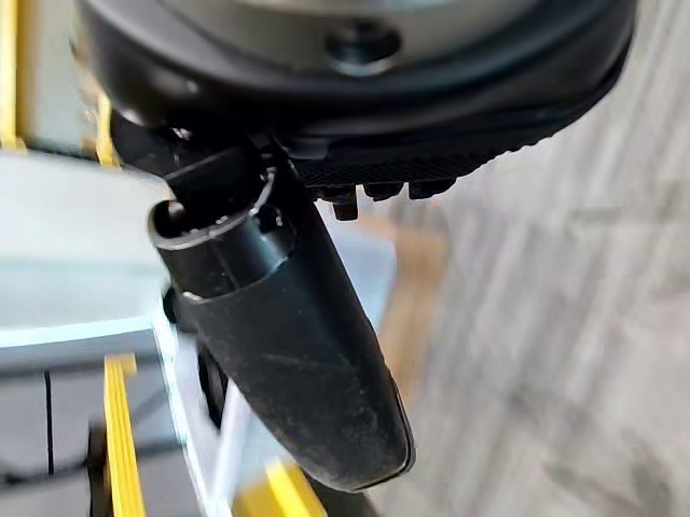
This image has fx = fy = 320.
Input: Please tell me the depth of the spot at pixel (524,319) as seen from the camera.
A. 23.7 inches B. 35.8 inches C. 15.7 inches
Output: A. 23.7 inches
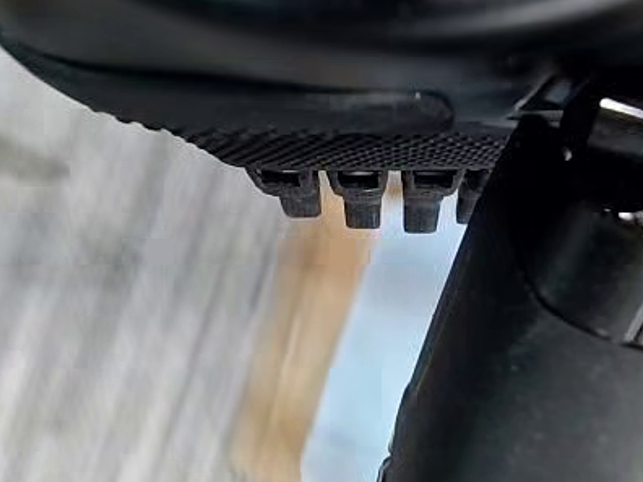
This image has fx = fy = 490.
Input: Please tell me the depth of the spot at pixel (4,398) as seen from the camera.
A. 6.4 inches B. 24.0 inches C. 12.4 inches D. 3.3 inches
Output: B. 24.0 inches
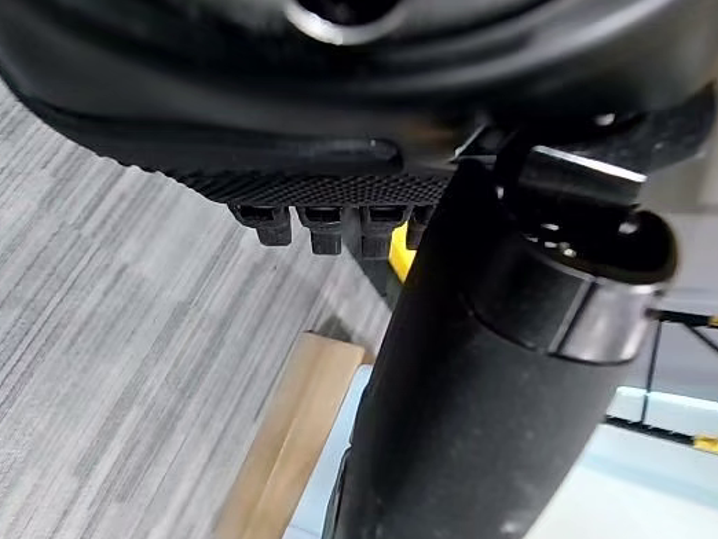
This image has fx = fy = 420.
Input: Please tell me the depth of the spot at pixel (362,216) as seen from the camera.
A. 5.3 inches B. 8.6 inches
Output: A. 5.3 inches
